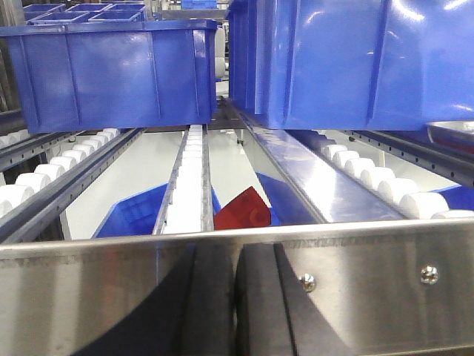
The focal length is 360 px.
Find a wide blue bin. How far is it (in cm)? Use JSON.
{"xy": [89, 76], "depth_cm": 60.2}
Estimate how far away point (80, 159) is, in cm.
45.3
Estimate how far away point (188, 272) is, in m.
0.088
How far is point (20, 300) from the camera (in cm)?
15.3
